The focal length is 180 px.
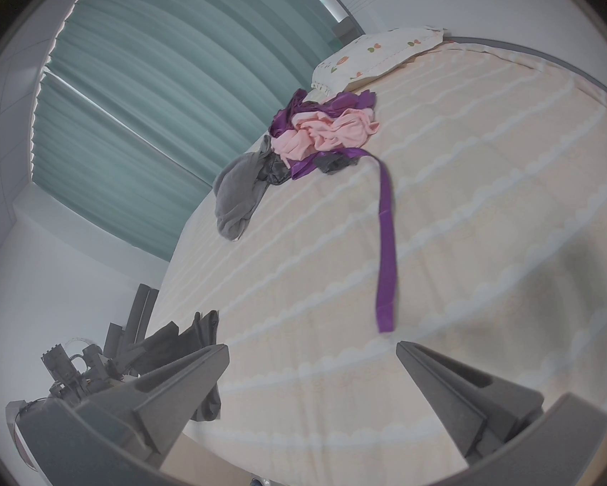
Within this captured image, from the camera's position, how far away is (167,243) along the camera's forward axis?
2258 mm

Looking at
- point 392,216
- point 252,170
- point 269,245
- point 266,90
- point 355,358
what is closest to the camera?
point 355,358

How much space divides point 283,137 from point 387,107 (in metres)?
0.23

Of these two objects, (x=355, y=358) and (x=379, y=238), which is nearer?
(x=355, y=358)

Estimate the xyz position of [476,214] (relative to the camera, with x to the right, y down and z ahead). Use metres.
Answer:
(0.162, -0.030, 0.133)

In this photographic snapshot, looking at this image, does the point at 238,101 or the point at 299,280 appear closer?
the point at 299,280

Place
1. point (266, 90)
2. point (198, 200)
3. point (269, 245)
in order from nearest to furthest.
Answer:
1. point (269, 245)
2. point (266, 90)
3. point (198, 200)

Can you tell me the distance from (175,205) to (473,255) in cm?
237.5

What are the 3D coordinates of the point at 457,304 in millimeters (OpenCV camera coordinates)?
(123, 47, 115)

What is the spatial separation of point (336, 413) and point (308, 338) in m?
0.09

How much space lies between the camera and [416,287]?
14.6cm

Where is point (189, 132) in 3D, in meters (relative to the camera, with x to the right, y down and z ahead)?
(-0.957, -0.940, 1.292)

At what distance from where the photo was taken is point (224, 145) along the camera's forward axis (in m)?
1.44

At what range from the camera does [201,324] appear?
36.1cm

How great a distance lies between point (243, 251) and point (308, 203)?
18.9cm

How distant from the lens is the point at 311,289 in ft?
0.75

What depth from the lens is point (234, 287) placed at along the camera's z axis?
0.36 m

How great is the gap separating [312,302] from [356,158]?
0.793 feet

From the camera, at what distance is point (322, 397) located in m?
0.15

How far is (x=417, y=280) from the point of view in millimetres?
148

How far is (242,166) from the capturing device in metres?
0.45

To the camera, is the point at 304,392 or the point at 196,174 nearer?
the point at 304,392

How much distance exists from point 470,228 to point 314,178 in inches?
11.07
